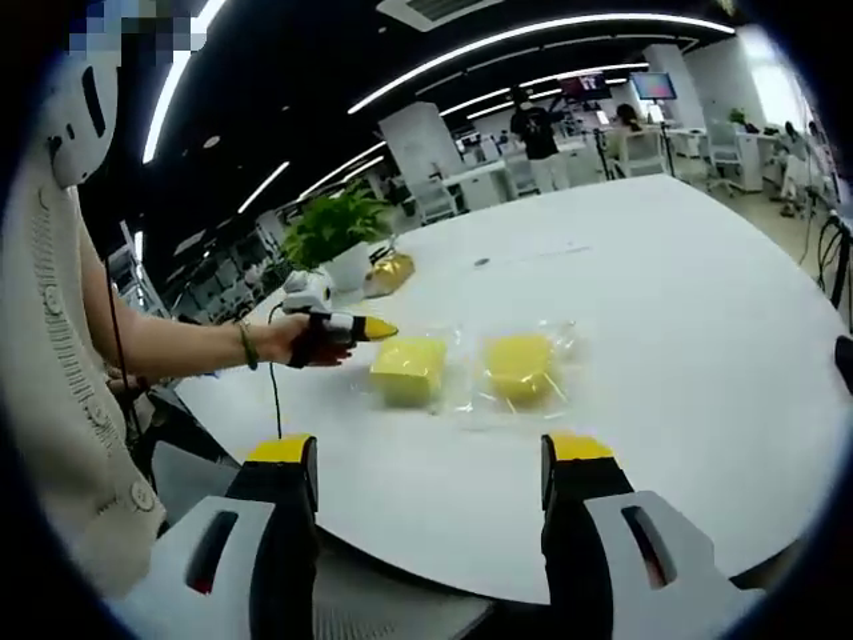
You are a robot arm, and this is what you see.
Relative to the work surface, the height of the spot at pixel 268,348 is 14cm.
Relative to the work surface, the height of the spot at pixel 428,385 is 2cm.
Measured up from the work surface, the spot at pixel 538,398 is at 0cm.
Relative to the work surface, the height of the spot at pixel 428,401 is 0cm.
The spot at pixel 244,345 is 16cm above the work surface.
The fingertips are 14cm off the work surface.
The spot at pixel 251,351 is 15cm above the work surface.
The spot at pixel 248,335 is 17cm above the work surface.
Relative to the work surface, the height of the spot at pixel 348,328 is 10cm.
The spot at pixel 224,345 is 18cm above the work surface.
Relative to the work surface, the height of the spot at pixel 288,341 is 13cm.
